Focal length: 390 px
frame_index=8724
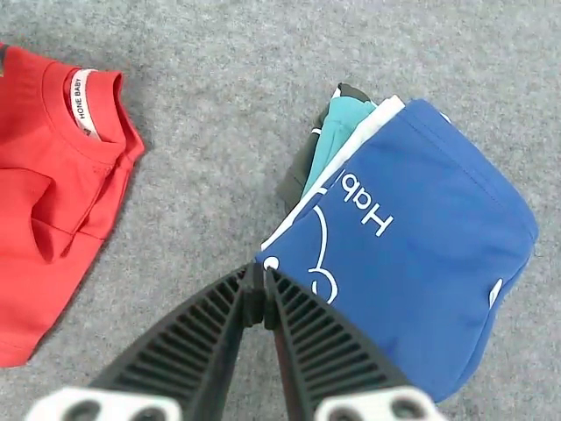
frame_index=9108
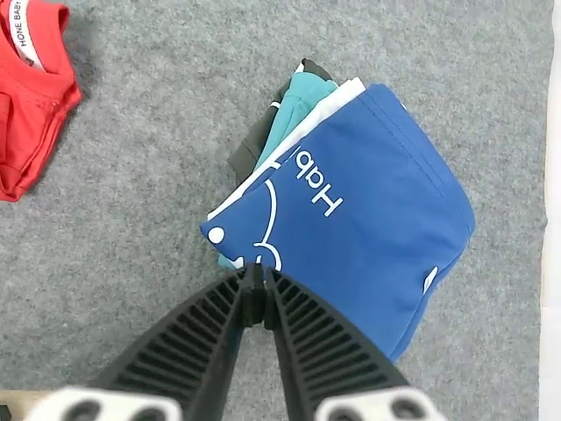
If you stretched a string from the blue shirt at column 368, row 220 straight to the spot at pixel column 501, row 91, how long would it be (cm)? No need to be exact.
30
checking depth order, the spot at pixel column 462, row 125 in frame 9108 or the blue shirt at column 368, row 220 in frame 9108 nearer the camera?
blue shirt at column 368, row 220 in frame 9108
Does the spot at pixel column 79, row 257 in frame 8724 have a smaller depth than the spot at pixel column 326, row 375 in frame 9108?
Nope
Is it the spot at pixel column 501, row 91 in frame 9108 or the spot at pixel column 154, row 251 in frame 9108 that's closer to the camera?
spot at pixel column 154, row 251 in frame 9108
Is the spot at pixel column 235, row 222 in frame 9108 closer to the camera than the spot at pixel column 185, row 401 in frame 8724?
Nope
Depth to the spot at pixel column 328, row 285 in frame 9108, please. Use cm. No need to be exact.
27
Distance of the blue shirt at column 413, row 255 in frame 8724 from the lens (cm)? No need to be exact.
28
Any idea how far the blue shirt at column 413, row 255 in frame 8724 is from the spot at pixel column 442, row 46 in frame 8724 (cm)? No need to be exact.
25
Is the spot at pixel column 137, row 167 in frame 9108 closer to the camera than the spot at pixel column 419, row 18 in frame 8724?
Yep
